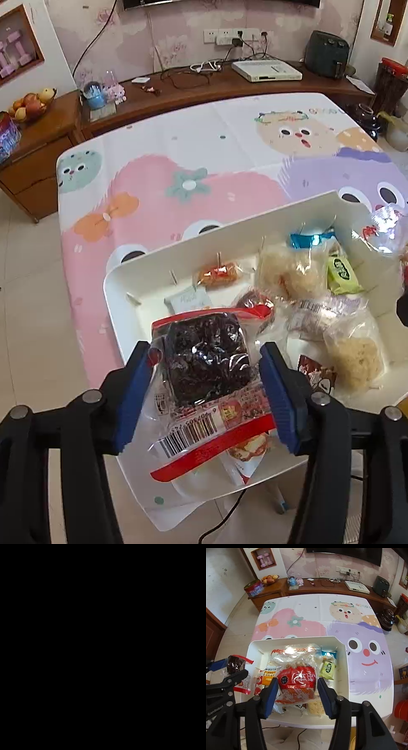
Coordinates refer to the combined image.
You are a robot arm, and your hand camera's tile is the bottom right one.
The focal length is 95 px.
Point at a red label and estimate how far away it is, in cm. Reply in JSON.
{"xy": [297, 676], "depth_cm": 10.6}
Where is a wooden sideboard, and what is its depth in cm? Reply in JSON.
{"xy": [328, 589], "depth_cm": 92.0}
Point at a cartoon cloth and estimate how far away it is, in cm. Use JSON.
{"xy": [328, 617], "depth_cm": 39.0}
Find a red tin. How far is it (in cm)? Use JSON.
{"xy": [254, 587], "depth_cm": 83.5}
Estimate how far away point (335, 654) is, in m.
0.30
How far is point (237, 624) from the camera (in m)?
1.55
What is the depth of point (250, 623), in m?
1.45
